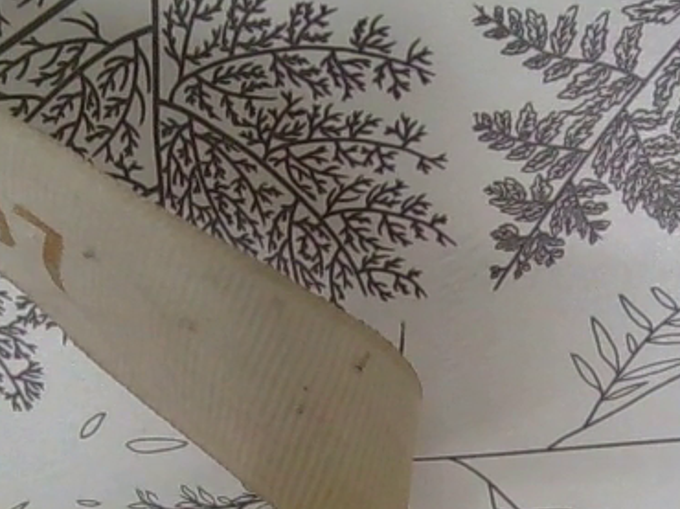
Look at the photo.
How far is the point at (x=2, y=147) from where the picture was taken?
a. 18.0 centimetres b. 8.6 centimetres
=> b
